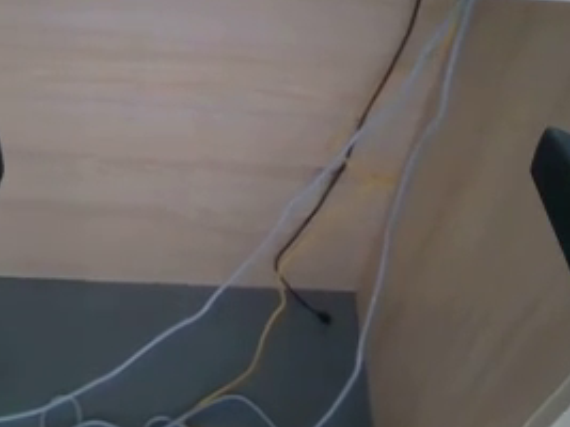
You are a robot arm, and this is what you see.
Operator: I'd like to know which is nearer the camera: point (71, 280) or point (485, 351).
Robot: point (485, 351)
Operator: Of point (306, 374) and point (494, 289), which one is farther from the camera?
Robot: point (306, 374)
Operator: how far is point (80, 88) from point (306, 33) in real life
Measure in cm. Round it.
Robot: 32 cm
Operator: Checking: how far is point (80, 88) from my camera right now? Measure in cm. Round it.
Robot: 94 cm
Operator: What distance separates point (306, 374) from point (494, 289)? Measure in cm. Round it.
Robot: 51 cm
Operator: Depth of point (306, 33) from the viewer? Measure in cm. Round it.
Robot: 90 cm
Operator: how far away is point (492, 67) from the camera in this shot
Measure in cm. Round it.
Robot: 81 cm
